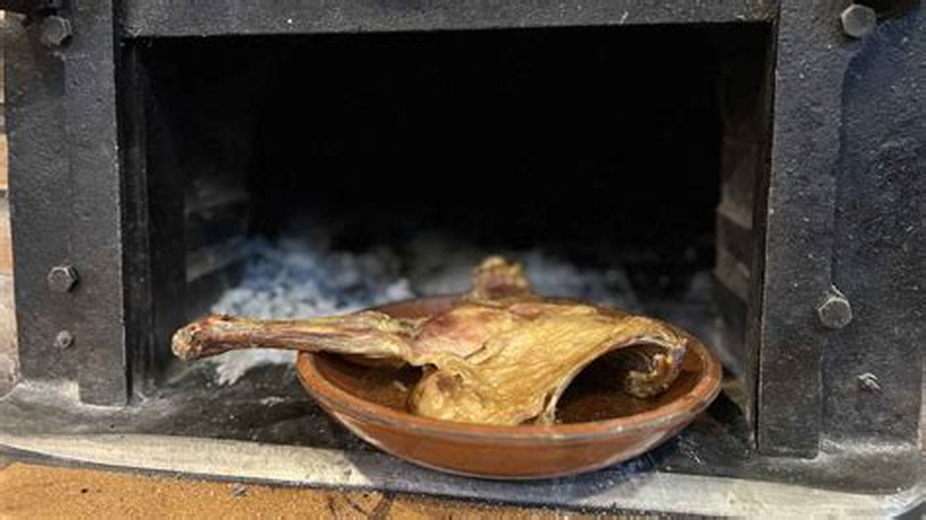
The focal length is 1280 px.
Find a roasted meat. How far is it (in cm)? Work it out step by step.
Location: (471, 346)
Edge pixels: (174, 339), (682, 354)
Span in pixels = sqrt((682 - 174)^2 + (354 - 339)^2) = 508 px
True span: about 38.2 cm
Distance from the camera = focal length * true span / span in pixels = 1280 * 38.2 / 508 = 96.3 cm
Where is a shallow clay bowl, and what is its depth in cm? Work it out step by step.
Location: (508, 446)
Edge pixels: (305, 388), (692, 419)
Span in pixels = sqrt((692 - 305)^2 + (419 - 388)^2) = 388 px
True span: about 26.7 cm
Distance from the camera = focal length * true span / span in pixels = 1280 * 26.7 / 388 = 88.1 cm
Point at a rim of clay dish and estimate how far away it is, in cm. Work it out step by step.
Location: (520, 431)
Edge pixels: (305, 388), (704, 407)
Span in pixels = sqrt((704 - 305)^2 + (407 - 388)^2) = 399 px
True span: about 27.7 cm
Distance from the camera = focal length * true span / span in pixels = 1280 * 27.7 / 399 = 88.9 cm
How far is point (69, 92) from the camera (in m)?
1.027
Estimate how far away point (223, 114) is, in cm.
122.5
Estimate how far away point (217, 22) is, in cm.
101.0
